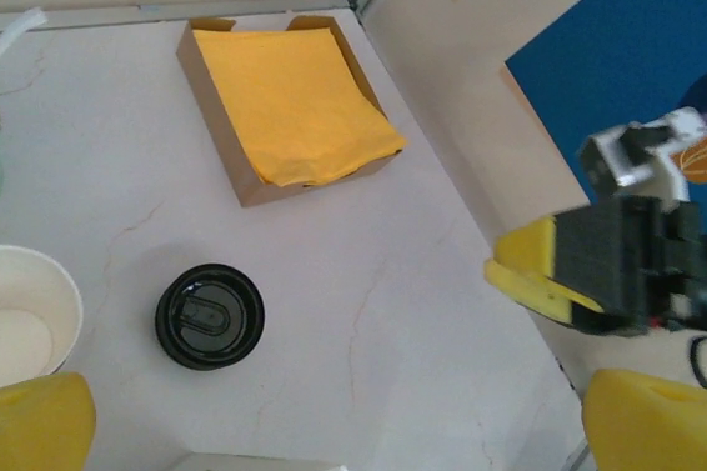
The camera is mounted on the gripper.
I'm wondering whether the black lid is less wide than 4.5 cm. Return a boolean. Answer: False
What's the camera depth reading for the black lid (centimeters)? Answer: About 43.5 cm.
